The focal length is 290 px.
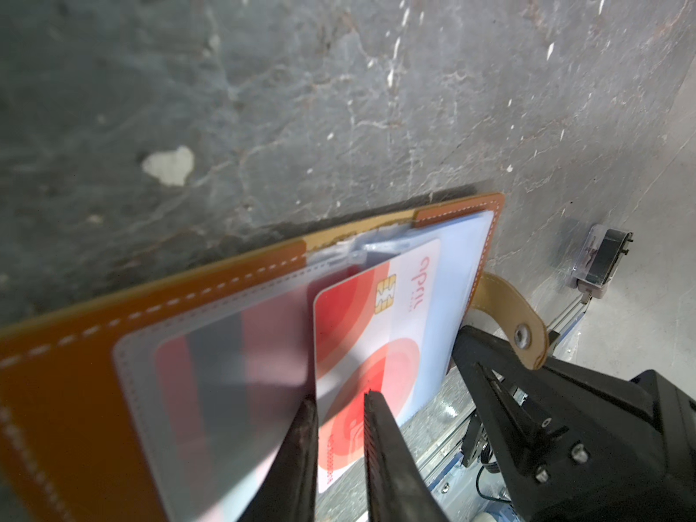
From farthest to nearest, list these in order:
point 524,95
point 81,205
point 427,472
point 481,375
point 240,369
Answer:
1. point 427,472
2. point 481,375
3. point 524,95
4. point 240,369
5. point 81,205

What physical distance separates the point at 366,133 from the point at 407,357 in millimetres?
85

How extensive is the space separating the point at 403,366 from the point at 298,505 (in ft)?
0.22

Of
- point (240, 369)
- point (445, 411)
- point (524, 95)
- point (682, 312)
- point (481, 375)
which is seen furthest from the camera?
point (682, 312)

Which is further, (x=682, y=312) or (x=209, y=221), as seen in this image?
(x=682, y=312)

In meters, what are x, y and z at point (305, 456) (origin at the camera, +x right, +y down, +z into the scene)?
(-0.011, 0.046, 0.075)

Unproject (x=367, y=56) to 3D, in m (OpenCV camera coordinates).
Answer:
(0.005, -0.047, 0.070)

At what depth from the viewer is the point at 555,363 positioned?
142 millimetres

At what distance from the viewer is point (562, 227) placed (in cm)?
24.2

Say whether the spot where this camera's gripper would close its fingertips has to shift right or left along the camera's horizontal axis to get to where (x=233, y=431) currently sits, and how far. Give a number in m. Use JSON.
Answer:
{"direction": "left", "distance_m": 0.027}

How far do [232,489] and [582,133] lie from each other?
0.835ft

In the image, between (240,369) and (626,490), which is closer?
(240,369)

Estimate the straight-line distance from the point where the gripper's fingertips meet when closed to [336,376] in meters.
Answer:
0.01

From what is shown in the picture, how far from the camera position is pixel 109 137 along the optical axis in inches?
1.80

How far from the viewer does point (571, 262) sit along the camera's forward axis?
0.31m

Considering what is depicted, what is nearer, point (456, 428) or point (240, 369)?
point (240, 369)

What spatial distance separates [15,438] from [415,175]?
10.7 cm

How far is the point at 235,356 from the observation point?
0.226 feet

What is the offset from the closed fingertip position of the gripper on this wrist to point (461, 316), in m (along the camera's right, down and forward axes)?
(0.059, -0.021, 0.052)

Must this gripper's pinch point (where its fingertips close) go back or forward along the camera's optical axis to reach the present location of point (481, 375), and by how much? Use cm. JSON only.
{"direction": "forward", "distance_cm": 6.2}

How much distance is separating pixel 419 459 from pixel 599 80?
260 mm

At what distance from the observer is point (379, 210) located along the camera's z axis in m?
0.09

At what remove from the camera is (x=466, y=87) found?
0.10m

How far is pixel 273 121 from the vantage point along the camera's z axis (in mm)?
61

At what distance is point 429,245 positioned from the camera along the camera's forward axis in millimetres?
102

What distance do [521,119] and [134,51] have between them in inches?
5.71

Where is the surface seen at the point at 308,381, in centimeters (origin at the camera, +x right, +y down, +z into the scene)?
(-1.2, 3.4, 8.9)
